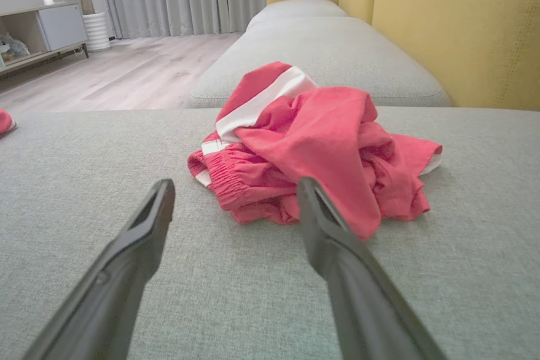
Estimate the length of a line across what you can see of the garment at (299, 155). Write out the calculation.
True size: about 16.7 cm
Endpoints: (216, 127), (426, 200)
Apparent size = sqrt((426 - 216)^2 + (200 - 127)^2) = 222 px
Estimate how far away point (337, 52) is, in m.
0.737
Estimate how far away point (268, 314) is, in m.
0.176
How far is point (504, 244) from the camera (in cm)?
19.8
